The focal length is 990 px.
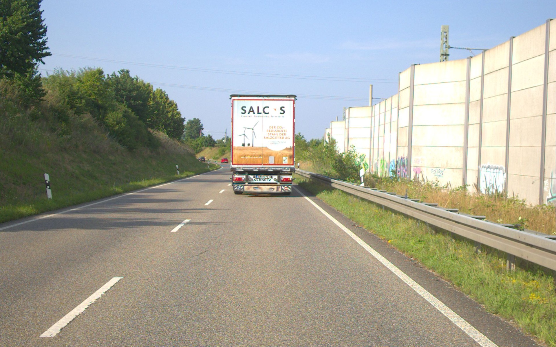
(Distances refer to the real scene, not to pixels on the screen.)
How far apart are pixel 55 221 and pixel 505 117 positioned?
20.7 meters

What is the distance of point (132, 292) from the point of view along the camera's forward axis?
11.5 metres

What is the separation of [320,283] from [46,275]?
364 centimetres

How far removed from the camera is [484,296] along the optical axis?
10.8 meters

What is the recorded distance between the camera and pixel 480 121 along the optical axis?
144ft

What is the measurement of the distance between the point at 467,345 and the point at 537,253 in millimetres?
2761

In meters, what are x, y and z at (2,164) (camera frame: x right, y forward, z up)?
(-10.58, 38.32, 0.19)

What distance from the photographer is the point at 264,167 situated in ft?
126

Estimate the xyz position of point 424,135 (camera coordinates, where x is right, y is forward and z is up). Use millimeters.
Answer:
(7331, 49208, 1703)

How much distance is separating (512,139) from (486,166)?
508cm

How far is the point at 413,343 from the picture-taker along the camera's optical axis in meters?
8.43

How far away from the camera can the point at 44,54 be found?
2277 inches

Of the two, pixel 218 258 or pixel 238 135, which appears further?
pixel 238 135

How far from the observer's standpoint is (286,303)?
423 inches

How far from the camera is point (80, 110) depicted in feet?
242

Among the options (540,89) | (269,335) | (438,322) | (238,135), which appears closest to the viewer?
(269,335)

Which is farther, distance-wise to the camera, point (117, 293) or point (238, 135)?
point (238, 135)

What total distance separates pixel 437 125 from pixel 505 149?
9645 mm

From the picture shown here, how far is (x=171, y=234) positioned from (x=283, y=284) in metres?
8.35

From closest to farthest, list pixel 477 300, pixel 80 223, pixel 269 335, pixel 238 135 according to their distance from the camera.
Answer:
pixel 269 335 < pixel 477 300 < pixel 80 223 < pixel 238 135

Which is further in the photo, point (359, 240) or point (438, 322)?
point (359, 240)

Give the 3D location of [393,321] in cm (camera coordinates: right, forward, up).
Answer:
(114, 965, -147)

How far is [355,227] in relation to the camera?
76.9ft
